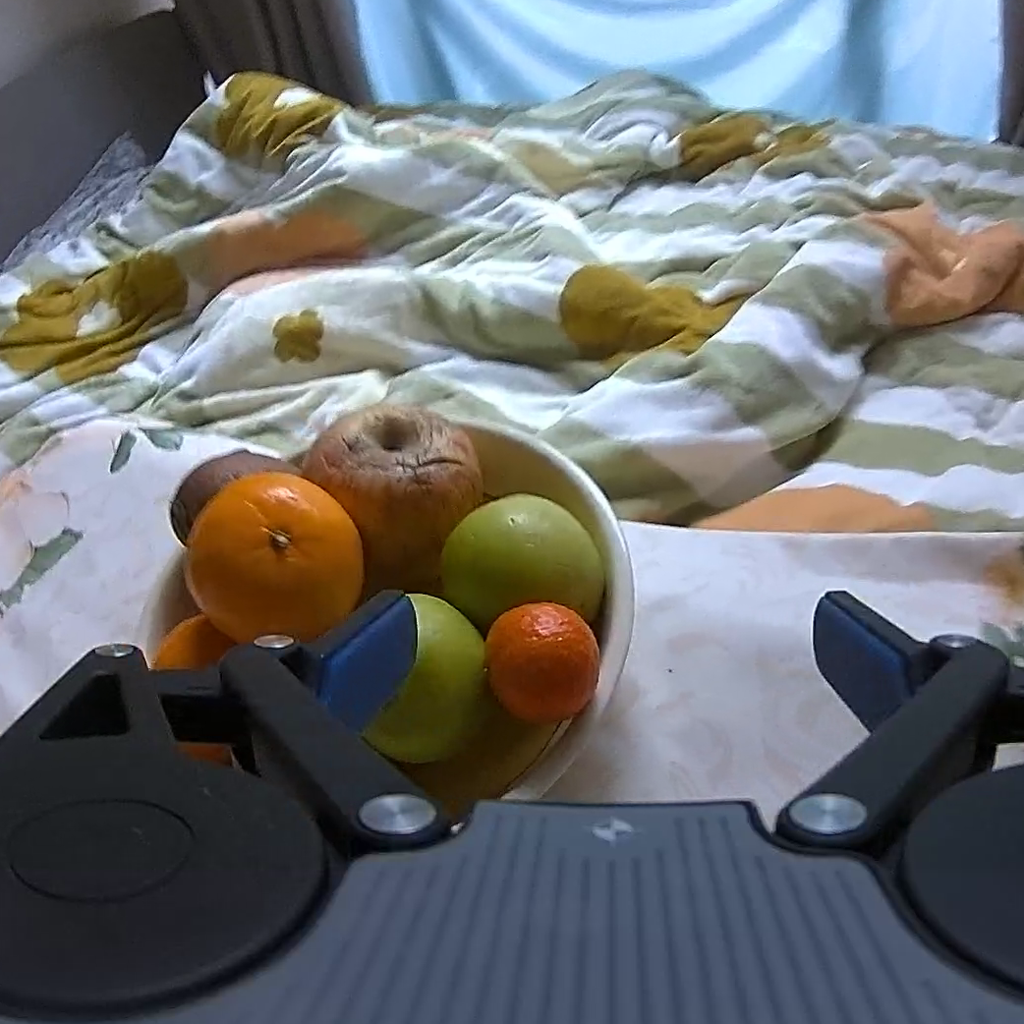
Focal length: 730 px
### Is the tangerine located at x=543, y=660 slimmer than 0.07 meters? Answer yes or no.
Yes

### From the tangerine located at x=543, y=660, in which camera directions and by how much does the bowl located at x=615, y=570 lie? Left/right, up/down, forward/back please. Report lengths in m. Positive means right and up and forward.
+0.021, +0.018, +0.044

